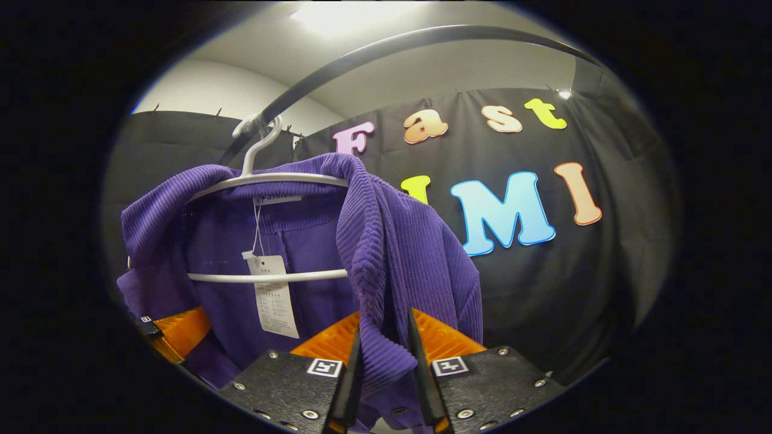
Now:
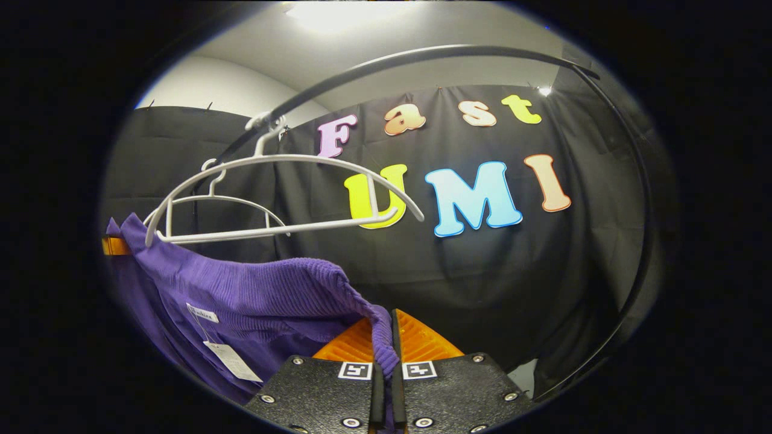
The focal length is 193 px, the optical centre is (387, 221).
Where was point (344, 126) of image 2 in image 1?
[360, 134]
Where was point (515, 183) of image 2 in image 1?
[547, 195]
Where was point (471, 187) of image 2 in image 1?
[501, 200]
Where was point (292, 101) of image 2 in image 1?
[284, 98]
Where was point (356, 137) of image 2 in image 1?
[373, 146]
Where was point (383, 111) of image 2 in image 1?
[401, 117]
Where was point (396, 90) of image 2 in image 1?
[414, 95]
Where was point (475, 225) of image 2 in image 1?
[506, 243]
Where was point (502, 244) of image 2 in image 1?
[533, 262]
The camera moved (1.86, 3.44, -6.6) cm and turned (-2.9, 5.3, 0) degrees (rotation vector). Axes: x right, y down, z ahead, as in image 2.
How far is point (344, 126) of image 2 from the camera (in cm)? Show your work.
Same point in image 1: (360, 134)
Lens distortion: too large to triangulate
Depth by eye ≈ 96.6 cm
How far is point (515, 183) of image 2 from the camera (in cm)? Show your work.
Same point in image 1: (547, 195)
Lens distortion: too large to triangulate
Depth by eye ≈ 61.4 cm
